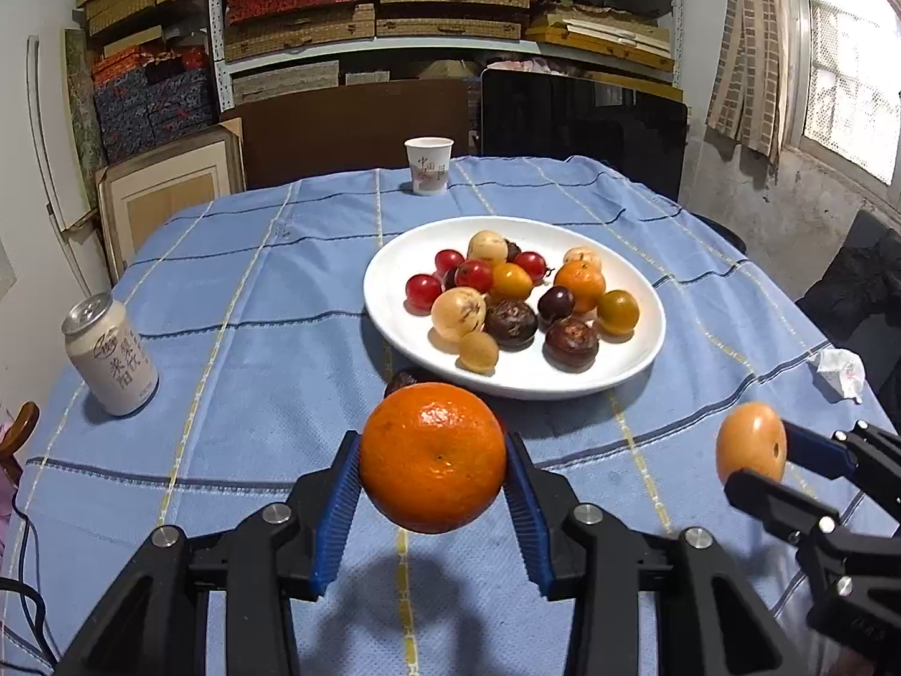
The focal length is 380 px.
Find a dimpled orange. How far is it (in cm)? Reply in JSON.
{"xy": [433, 457], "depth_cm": 9.8}
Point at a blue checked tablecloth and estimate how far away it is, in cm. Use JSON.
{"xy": [249, 323], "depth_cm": 32.7}
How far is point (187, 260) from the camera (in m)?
0.43
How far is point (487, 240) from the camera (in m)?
0.32
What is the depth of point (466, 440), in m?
0.10
